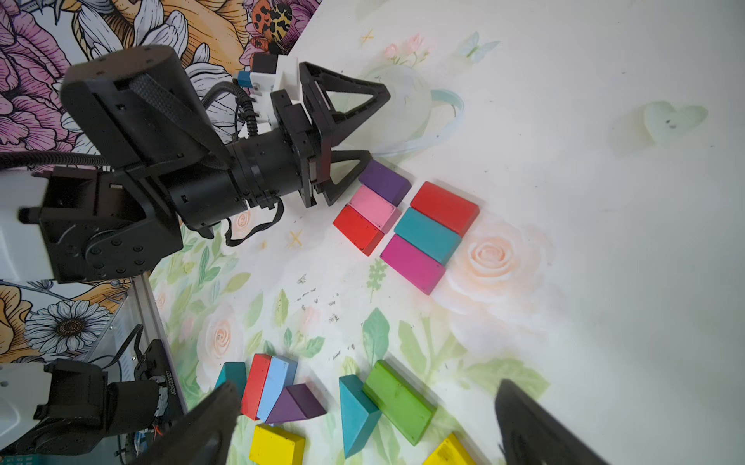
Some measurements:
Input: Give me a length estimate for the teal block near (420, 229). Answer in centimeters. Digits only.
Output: 6.2
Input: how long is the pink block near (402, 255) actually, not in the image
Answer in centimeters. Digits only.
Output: 6.0
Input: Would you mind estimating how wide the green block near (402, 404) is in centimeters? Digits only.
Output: 3.3
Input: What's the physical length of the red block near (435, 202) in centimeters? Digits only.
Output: 6.1
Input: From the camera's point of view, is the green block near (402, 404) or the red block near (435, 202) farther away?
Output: red block
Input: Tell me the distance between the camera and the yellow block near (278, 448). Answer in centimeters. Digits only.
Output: 26.5
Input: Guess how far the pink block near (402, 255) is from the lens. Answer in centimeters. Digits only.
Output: 26.0
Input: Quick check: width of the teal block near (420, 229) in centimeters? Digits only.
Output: 3.0
